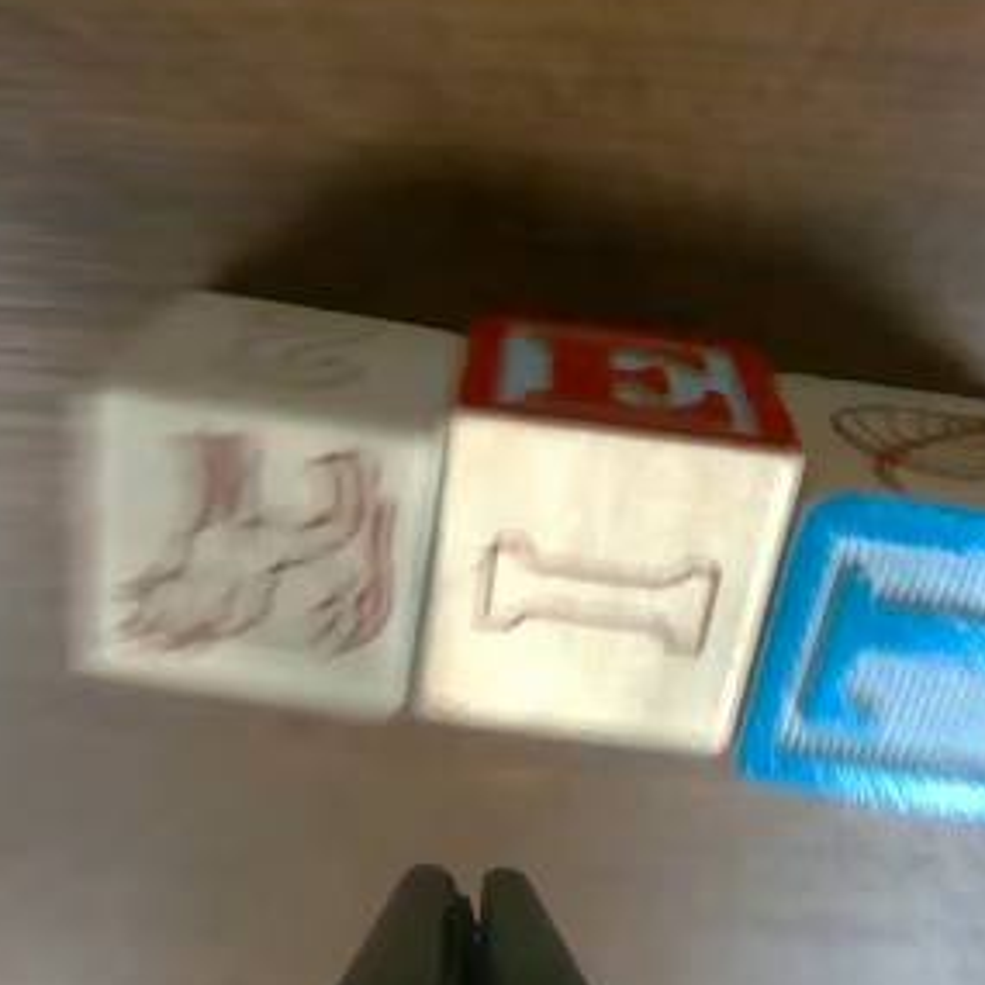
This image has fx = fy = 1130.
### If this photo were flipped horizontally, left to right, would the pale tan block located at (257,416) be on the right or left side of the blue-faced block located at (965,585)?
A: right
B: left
A: right

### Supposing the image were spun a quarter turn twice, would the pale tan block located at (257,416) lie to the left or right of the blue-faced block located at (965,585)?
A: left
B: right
B: right

